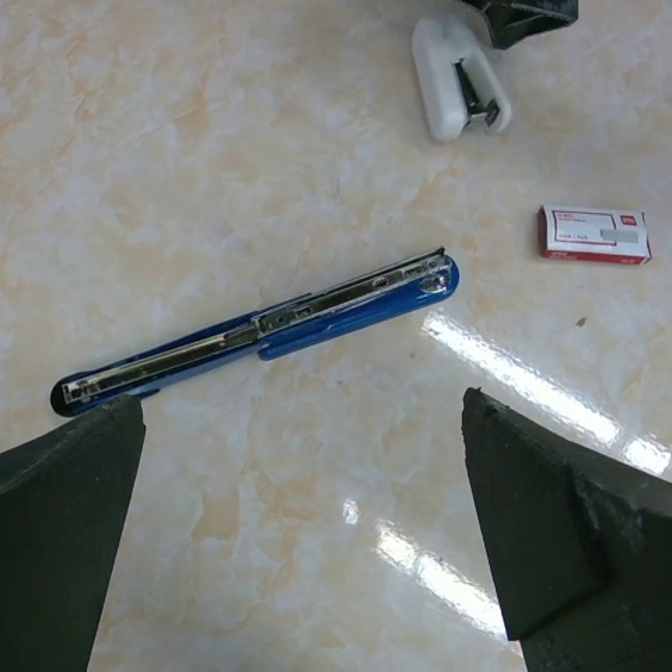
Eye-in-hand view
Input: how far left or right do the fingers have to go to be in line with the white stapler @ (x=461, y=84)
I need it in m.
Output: Right by 0.122 m
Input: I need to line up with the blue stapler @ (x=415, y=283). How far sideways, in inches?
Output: Right by 3.1 in
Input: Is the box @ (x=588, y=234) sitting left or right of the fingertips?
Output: Right
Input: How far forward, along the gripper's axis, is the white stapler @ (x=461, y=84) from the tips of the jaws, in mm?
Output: Approx. 334 mm
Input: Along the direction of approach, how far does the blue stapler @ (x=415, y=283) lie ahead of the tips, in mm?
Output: Approx. 187 mm
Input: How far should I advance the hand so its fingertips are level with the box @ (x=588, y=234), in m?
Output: Approx. 0.220 m
